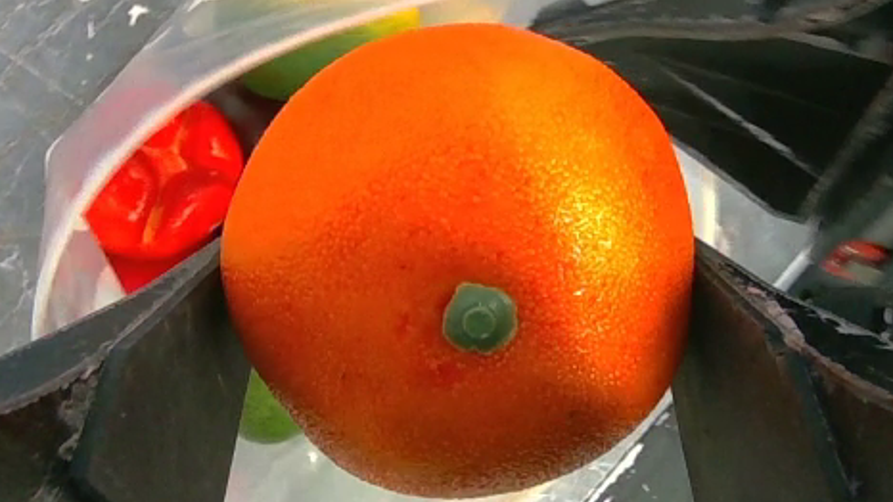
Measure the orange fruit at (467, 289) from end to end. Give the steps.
True size ~ 6.8 cm
Edges: (403, 32), (517, 489)
Apparent size = sqrt((517 - 403)**2 + (489 - 32)**2) = 471 px
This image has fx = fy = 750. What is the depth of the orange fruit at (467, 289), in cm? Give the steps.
Distance from the camera = focal length * true size / apparent size = 750 * 6.8 / 471 = 10.8 cm
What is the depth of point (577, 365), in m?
0.101
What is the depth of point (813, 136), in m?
0.160
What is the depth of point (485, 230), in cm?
9.8
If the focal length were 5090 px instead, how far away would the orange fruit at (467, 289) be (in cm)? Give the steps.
Distance from the camera = focal length * true size / apparent size = 5090 * 6.8 / 471 = 73.5 cm
